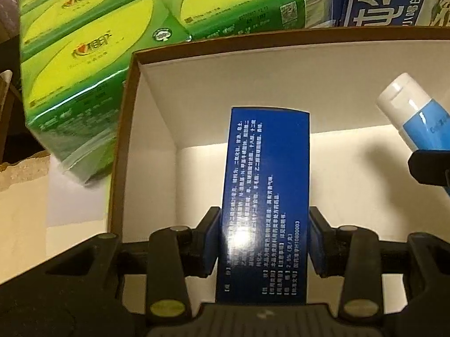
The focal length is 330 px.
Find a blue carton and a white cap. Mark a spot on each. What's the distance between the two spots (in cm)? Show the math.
Blue carton: pixel (262, 266), depth ≈ 13.0 cm
White cap: pixel (402, 99), depth ≈ 17.2 cm
Gap in the image plane ≈ 10.7 cm
Depth gap = 17.2 - 13.0 = 4.2 cm
Straight-line distance = √(gap in the image plane² + depth gap²) = √(10.7² + 4.2²) = 11.5 cm
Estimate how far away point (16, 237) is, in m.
0.50
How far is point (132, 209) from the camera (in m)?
0.16
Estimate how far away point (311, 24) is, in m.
0.28
